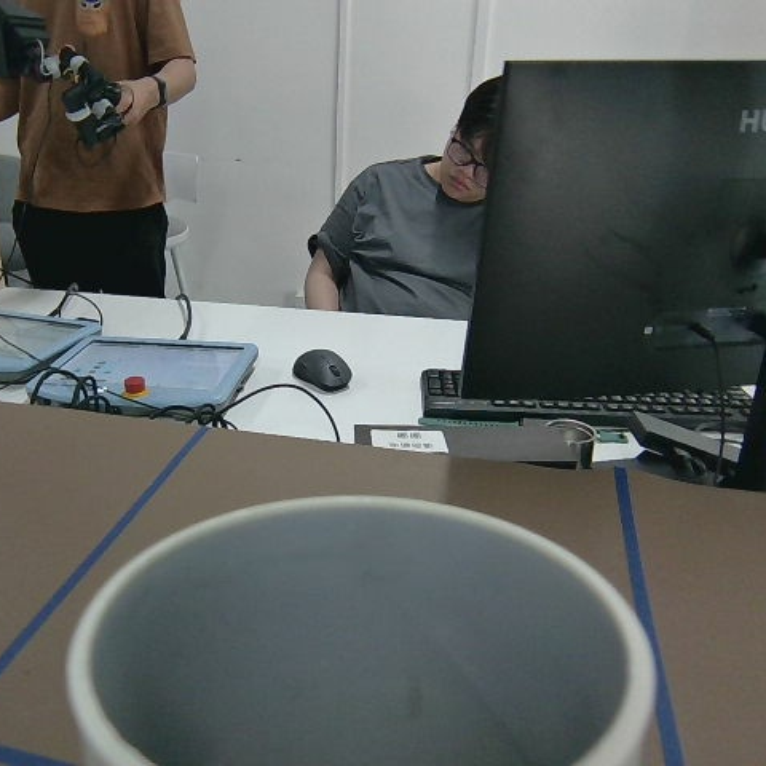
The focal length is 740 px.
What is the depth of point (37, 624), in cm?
50.5
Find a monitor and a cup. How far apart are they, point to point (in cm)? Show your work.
Monitor: pixel (642, 184), depth: about 65.4 cm
Cup: pixel (331, 631), depth: about 14.9 cm
Difference across the image: about 38.1 cm
Depth difference = 65.4 - 14.9 = 50.5 cm
Distance = sqrt(difference across the image^2 + depth difference^2) = sqrt(38.1^2 + 50.5^2) = 63.3 cm
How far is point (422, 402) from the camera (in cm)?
102.8
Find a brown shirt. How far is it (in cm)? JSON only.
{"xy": [64, 174], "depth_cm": 176.1}
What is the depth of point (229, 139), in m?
2.558
